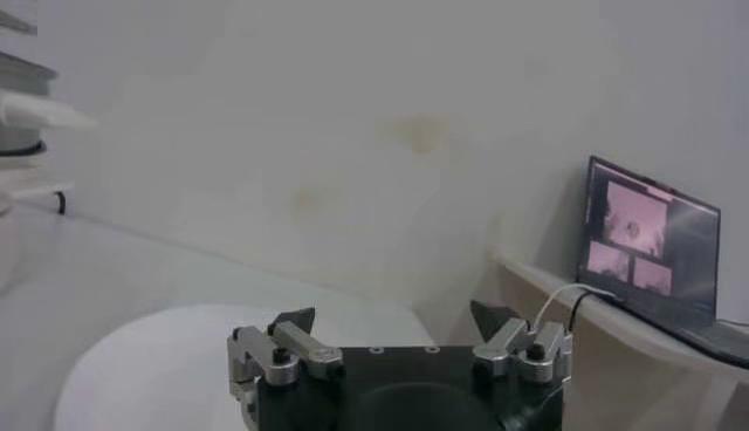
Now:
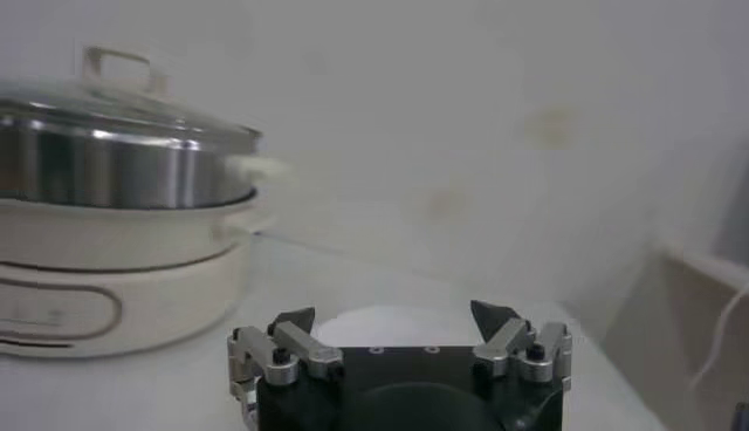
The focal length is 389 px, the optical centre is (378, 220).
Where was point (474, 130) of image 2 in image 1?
[341, 127]
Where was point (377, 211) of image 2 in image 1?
[228, 201]
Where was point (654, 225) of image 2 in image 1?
[494, 238]
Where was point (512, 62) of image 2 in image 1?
[383, 65]
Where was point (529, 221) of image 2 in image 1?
[387, 226]
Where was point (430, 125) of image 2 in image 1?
[295, 115]
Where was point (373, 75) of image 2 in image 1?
[237, 48]
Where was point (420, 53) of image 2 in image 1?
[292, 36]
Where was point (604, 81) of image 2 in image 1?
[463, 100]
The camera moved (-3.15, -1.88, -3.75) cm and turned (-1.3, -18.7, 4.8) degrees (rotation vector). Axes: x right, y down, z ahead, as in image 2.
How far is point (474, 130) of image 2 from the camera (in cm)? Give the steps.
Same point in image 1: (341, 127)
Lens distortion: small
Corrected for the turn = (341, 127) rotated by (1.3, 18.7, -4.8) degrees = (461, 114)
Shift in y = 114 − 130 = -16 px
Pixels from centre = 114 − 220 = -106 px
Depth = (focal length × move down − pixels from centre × move ahead) ÷ shift = (389 × (-1.88) − (-106) × (-3.75)) ÷ (-16) = (-731.32 − 397.5) ÷ (-16) = -1128.82 ÷ (-16) = 70.6 cm
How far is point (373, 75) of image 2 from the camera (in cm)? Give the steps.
Same point in image 1: (237, 48)
Lens distortion: small
Corrected for the turn = (237, 48) rotated by (1.3, 18.7, -4.8) degrees = (356, 56)
Shift in y = 56 − 75 = -19 px
Pixels from centre = 56 − 220 = -164 px
Depth = (focal length × move down − pixels from centre × move ahead) ÷ shift = (389 × (-1.88) − (-164) × (-3.75)) ÷ (-19) = (-731.32 − 615) ÷ (-19) = -1346.32 ÷ (-19) = 70.9 cm
